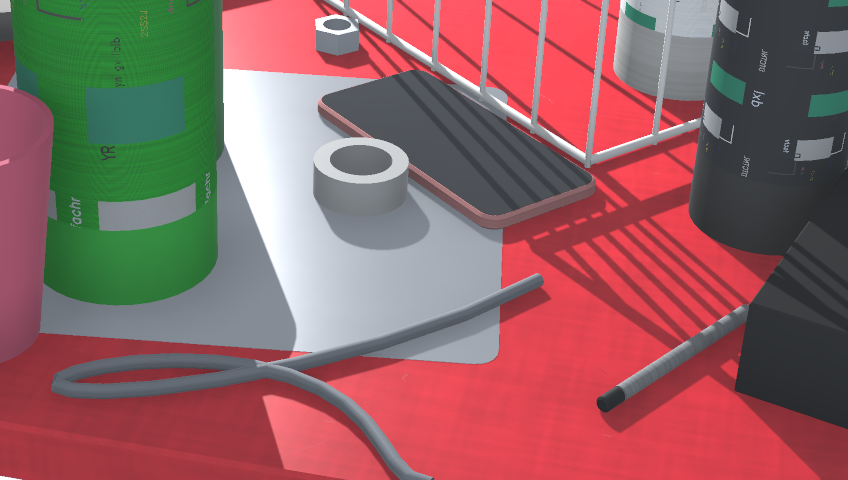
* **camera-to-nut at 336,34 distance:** 102.2 cm
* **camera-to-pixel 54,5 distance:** 72.0 cm
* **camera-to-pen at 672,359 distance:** 76.7 cm
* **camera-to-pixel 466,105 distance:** 96.4 cm
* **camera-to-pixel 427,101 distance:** 96.6 cm
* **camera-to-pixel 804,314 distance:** 73.0 cm
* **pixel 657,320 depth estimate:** 80.5 cm
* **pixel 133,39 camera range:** 72.7 cm
